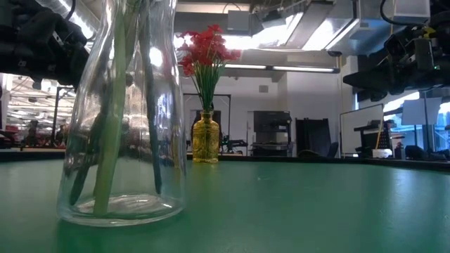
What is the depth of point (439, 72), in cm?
38.6
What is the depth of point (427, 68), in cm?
33.2
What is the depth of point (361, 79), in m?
0.426
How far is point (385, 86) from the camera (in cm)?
40.6
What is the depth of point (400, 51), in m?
0.423
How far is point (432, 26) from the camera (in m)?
0.420
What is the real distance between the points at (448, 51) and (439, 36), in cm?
3.5
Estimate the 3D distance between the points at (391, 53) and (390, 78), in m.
0.086
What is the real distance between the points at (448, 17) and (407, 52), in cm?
9.1
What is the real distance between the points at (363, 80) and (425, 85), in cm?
10.0
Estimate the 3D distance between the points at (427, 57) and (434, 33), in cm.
13.6
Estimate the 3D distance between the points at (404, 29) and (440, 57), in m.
0.076
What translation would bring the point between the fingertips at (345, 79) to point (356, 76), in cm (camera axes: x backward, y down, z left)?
1.3, -0.3, -1.4
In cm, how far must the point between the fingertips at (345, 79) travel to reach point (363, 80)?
3.0
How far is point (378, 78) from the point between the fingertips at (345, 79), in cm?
5.3
